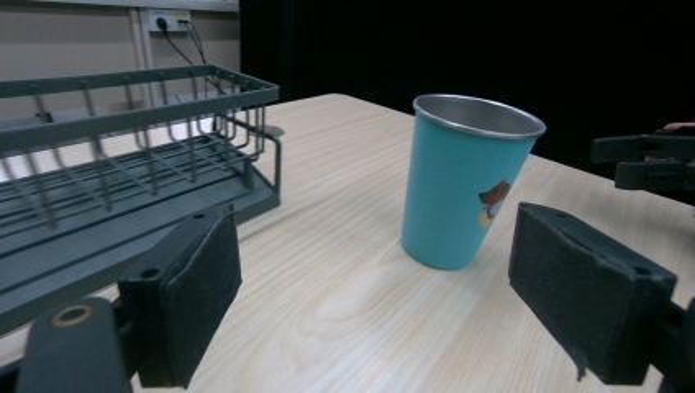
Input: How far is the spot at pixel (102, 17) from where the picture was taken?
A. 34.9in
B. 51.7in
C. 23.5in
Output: B
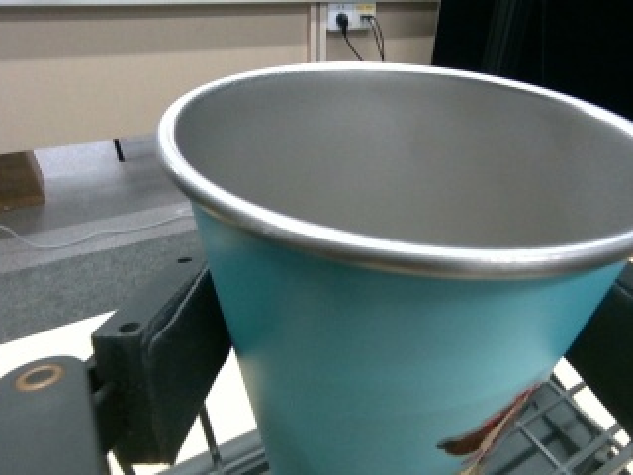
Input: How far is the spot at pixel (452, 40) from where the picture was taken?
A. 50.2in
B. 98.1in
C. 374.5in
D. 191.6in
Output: A
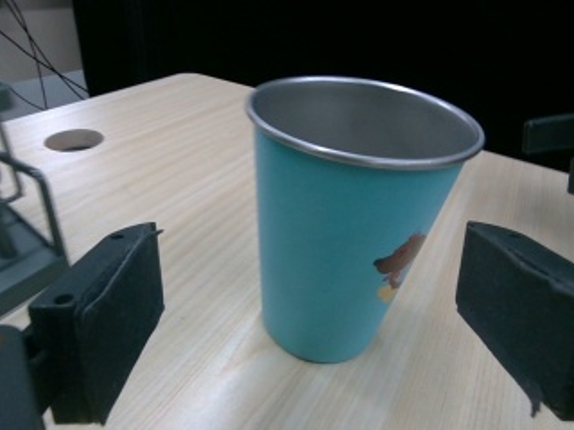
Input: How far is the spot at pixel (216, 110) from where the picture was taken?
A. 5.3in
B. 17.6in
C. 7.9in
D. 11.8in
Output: B
